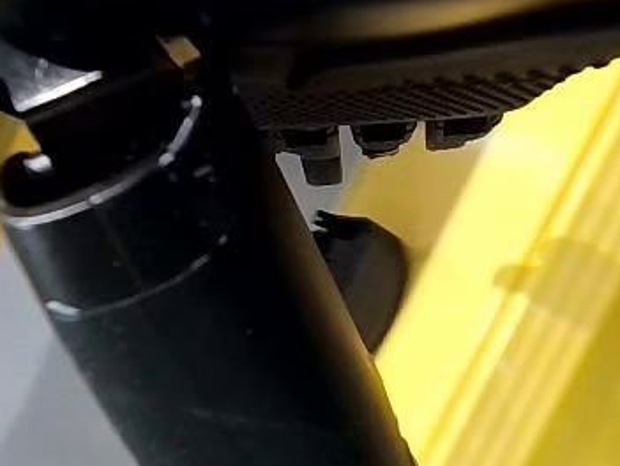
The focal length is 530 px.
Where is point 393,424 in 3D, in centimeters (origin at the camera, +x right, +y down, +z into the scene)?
(1.2, 2.8, 7.6)

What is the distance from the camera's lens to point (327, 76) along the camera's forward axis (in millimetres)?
63

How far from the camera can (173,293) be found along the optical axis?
58mm

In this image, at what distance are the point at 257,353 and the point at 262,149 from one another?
2.4 centimetres

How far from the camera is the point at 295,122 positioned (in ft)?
0.26

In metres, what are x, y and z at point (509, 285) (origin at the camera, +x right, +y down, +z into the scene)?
(0.101, 0.026, 0.266)

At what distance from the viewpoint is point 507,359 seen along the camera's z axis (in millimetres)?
260

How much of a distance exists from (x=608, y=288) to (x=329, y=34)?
0.850 feet

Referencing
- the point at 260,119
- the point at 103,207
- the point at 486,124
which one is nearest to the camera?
the point at 103,207

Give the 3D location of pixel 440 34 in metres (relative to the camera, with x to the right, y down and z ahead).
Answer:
(0.014, -0.021, 0.056)

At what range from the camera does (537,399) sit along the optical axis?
263 mm

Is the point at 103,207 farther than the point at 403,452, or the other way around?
the point at 403,452

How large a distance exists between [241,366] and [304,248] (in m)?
0.02

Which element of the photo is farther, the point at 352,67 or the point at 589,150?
the point at 589,150

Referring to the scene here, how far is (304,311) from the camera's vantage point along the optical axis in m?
0.06

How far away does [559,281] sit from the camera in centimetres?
25.9

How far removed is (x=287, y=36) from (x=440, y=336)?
0.892ft

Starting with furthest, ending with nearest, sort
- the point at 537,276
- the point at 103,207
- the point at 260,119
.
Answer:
the point at 537,276 > the point at 260,119 > the point at 103,207

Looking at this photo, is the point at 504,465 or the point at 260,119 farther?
the point at 504,465

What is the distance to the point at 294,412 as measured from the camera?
6.3 cm

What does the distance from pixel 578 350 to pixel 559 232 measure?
0.06 meters

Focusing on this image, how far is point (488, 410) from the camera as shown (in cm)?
26.1
